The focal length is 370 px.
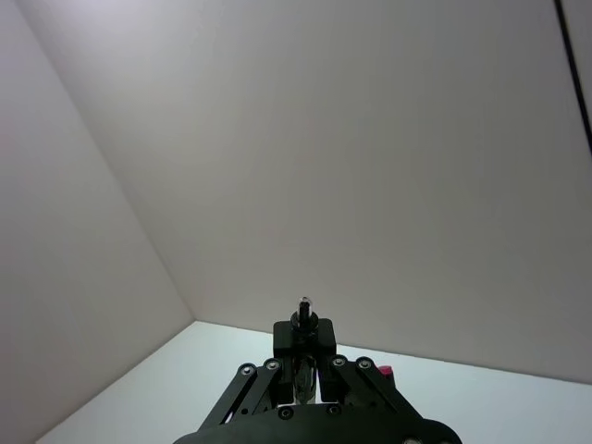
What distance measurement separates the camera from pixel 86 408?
0.816m

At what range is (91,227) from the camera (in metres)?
0.861

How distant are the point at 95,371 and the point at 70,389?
58 mm

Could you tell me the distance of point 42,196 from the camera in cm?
79.9

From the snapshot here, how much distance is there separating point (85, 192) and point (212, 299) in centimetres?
39.4

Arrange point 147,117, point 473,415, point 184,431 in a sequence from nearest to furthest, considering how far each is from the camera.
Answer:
point 473,415 → point 184,431 → point 147,117

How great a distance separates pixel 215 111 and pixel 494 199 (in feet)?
1.377

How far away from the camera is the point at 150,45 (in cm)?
60.0

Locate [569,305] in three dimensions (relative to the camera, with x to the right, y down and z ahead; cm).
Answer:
(28.5, 8.6, 37.3)

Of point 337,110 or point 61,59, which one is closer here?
point 337,110

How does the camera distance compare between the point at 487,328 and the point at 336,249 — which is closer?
the point at 487,328

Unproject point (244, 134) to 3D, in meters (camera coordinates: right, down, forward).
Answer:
(-0.076, -0.136, 0.564)

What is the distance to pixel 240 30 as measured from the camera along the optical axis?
476 mm

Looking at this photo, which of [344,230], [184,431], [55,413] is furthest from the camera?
[55,413]

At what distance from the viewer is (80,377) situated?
82.2 centimetres

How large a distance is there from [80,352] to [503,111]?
3.051ft

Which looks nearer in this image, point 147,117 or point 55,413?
point 147,117

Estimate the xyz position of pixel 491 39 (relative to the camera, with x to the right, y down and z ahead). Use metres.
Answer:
(0.170, -0.158, 0.310)

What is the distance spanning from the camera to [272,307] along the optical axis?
750 mm

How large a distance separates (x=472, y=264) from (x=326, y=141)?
233mm

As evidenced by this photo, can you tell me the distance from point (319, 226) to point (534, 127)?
30.8 centimetres

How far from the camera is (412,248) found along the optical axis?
46.9cm

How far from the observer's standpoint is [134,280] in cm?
91.7
